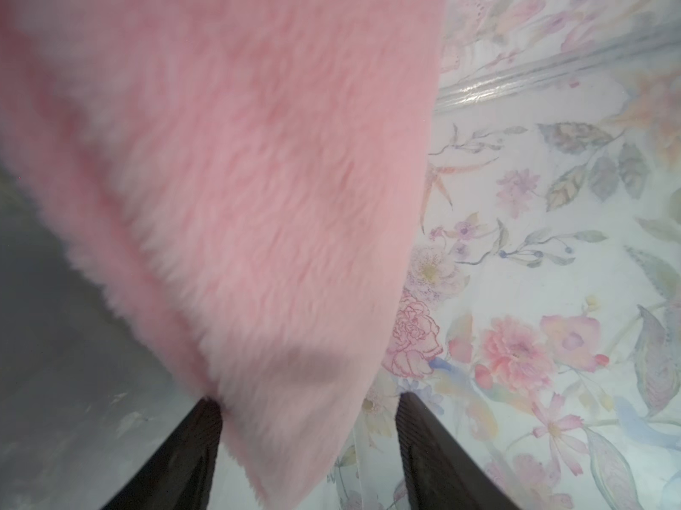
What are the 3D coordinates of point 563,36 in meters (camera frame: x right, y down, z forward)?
(0.401, -0.373, 0.558)

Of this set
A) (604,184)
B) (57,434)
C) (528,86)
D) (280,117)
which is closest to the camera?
(280,117)

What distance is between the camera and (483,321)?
55.1cm

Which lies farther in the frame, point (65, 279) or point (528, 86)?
point (528, 86)

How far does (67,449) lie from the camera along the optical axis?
8.9cm

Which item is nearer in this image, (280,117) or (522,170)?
(280,117)

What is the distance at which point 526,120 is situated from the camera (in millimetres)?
612

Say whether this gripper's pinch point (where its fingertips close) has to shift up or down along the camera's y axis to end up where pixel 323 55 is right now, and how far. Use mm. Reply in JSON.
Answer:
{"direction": "up", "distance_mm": 83}

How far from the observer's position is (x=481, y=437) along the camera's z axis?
0.517m

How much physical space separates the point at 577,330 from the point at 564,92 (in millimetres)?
432

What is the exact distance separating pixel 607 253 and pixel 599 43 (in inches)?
14.77

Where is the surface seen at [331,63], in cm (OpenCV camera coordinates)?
(-0.2, -3.4, 5.4)

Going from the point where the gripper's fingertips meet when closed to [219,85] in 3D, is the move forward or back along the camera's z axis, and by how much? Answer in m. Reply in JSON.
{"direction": "back", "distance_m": 0.051}

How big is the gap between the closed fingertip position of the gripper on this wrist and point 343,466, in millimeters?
533

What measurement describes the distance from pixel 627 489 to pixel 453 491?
2.120 ft

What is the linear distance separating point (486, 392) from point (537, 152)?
0.436m

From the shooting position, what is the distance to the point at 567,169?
1.915 feet

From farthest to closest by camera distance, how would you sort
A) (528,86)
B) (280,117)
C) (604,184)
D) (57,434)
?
(528,86), (604,184), (57,434), (280,117)

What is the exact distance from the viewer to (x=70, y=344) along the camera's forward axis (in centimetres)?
9.4

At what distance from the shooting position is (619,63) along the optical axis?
604 mm

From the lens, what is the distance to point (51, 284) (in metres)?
0.091

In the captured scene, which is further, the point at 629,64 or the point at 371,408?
the point at 629,64

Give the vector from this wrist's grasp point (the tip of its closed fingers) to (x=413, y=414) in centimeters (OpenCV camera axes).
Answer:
(3.0, -0.6, -1.1)

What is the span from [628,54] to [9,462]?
3.031 ft

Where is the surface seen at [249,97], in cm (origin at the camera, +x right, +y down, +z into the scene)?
(-1.6, -2.6, 4.8)

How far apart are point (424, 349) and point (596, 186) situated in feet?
1.381

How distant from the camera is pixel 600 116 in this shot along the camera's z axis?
1.950ft
